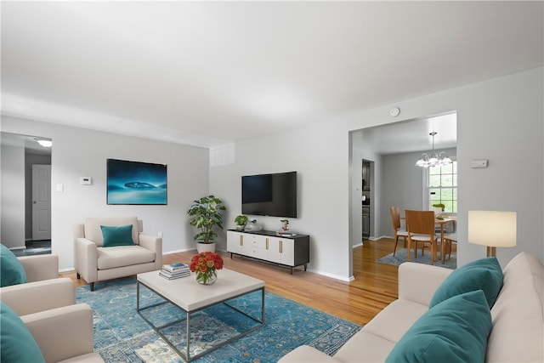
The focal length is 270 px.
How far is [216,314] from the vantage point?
277 cm

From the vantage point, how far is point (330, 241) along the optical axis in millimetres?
4168

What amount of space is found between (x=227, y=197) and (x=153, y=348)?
3968mm

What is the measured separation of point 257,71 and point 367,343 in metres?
2.32

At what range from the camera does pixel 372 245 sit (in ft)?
21.9

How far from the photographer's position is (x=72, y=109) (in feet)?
12.2

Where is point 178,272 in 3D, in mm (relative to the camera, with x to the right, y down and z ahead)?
(-934, 905, 2721)

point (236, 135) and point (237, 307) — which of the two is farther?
point (236, 135)

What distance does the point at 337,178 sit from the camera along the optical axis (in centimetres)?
410

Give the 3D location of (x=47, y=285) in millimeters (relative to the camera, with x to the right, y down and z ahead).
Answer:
(-1491, 688, 1814)

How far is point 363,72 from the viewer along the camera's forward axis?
2648 millimetres

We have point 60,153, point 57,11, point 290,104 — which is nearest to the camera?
point 57,11

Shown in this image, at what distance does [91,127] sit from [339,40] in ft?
14.6

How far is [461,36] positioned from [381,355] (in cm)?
226

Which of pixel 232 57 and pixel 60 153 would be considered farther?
pixel 60 153

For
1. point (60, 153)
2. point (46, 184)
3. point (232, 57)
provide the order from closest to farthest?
1. point (232, 57)
2. point (60, 153)
3. point (46, 184)

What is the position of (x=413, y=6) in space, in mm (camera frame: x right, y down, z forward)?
(896, -1109, 1732)

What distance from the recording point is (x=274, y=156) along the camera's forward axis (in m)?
5.02

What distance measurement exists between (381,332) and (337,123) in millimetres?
3110

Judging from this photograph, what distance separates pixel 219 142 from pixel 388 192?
5.12 meters

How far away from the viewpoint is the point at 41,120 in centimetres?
423

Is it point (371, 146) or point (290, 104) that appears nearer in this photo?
point (290, 104)

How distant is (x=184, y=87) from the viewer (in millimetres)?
3006
